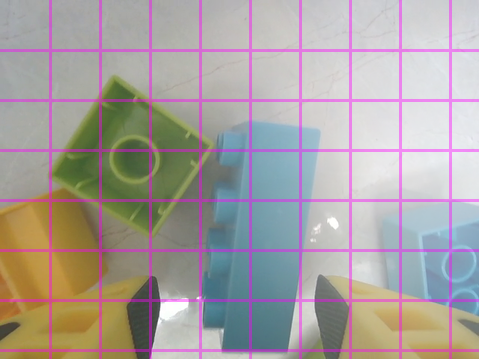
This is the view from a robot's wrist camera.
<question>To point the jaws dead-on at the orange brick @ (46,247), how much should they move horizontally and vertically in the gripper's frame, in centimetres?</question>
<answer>I'd say 5.4 centimetres left and 2.0 centimetres up.</answer>
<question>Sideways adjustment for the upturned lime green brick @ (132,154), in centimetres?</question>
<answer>3.3 centimetres left, more or less.</answer>
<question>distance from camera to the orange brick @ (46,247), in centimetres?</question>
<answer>Somewhere near 8.1 centimetres.</answer>
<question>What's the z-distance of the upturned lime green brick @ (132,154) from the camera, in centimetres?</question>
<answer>Somewhere near 9.3 centimetres.</answer>
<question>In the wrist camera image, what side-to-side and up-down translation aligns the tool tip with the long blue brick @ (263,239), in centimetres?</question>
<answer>Slide 0.6 centimetres right and 2.5 centimetres up.</answer>
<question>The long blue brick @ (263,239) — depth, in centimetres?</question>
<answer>The depth is 7.7 centimetres.</answer>
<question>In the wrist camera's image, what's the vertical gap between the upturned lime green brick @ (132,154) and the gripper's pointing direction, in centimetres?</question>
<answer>3.9 centimetres up in the wrist view.</answer>
